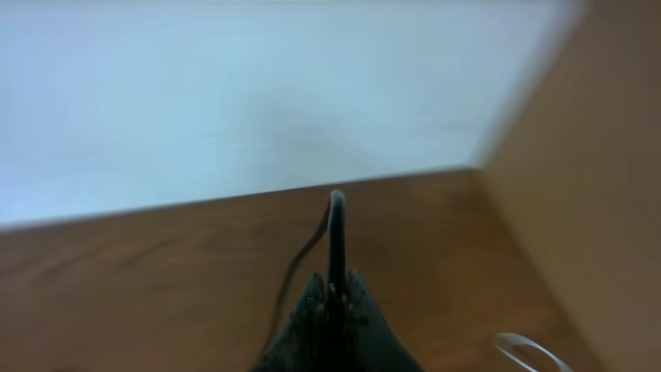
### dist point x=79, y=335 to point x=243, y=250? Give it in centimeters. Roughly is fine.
Straight line: 25 cm.

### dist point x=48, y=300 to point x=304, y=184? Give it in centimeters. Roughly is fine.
Straight line: 43 cm.

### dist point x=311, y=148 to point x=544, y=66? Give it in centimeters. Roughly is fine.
Straight line: 39 cm.

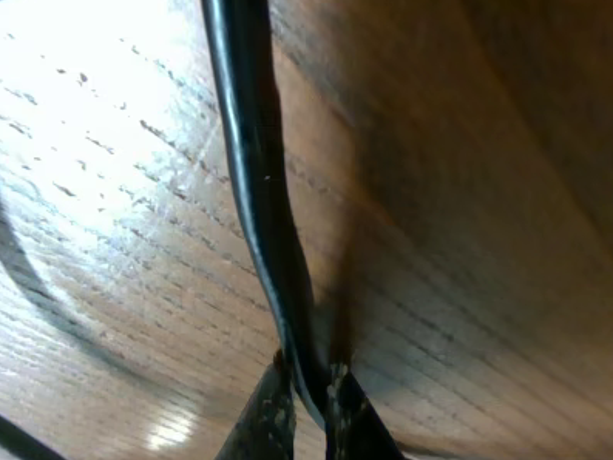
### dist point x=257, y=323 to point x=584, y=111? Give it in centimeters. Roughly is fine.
Straight line: 6 cm.

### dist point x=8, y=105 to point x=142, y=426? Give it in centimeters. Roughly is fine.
Straight line: 9 cm.

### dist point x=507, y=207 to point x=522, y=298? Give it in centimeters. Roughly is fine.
Straight line: 2 cm.

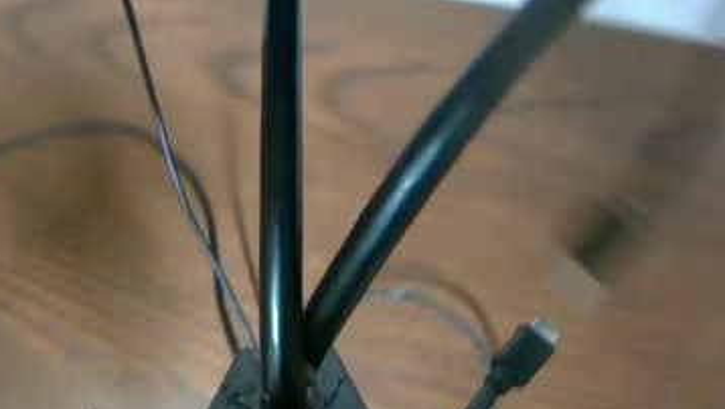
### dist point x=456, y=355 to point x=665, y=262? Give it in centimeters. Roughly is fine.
Straight line: 16 cm.

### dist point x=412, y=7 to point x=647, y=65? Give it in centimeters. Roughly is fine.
Straight line: 18 cm.

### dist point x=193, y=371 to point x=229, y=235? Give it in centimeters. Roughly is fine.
Straight line: 10 cm.

